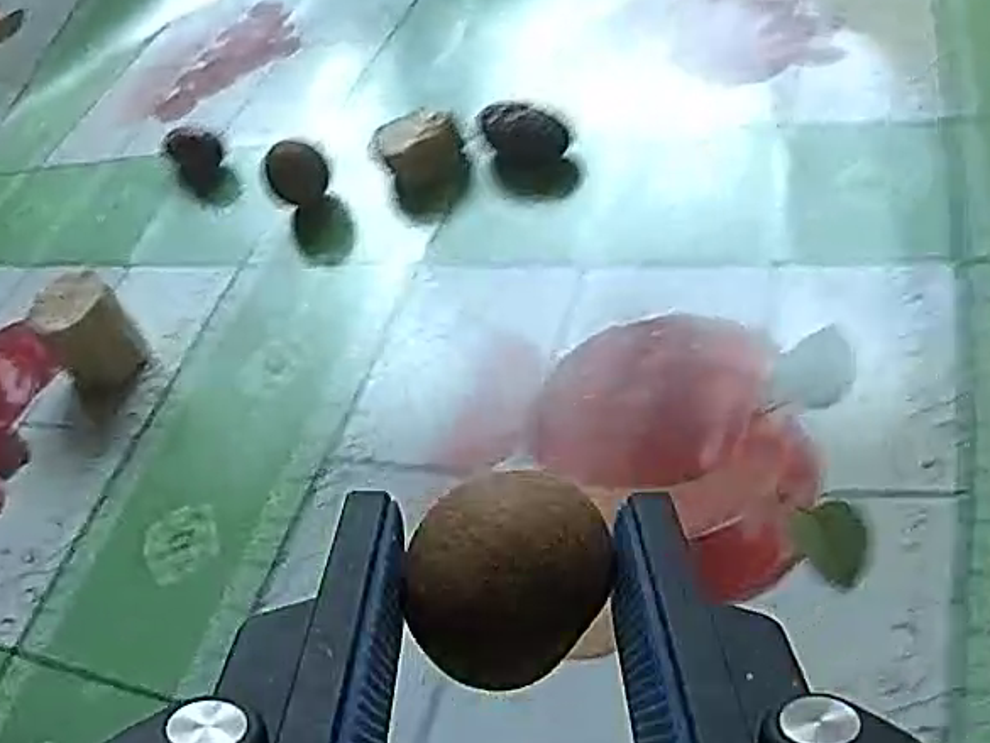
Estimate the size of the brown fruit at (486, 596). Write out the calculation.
Real size ≈ 2.6 cm
Endpoints: (434, 664), (574, 484)
Size in the image = √((574 − 434)² + (664 − 484)²) = 228 px
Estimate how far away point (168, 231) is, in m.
0.340
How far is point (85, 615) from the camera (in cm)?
22.6
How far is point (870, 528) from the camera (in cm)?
19.2
